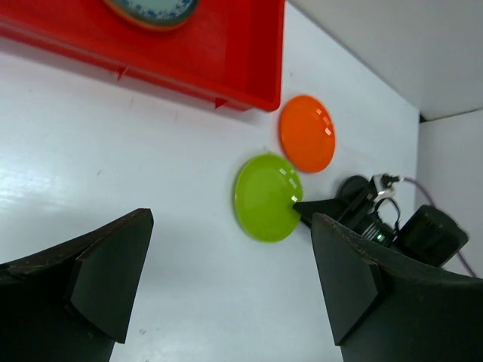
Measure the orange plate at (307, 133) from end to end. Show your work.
Physical span ≈ 14.8 cm
Edge pixels: (307, 96), (307, 172)
Span in pixels = 172 - 96 = 76 px
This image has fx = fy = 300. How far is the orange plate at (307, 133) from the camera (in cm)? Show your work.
Depth = focal length * physical span / span in pixels = 300 * 14.8 / 76 = 58.4 cm
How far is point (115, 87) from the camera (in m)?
0.38
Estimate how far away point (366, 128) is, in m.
0.71
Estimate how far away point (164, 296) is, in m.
0.40
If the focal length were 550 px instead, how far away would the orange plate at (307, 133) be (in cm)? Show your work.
Depth = focal length * physical span / span in pixels = 550 * 14.8 / 76 = 107.1 cm
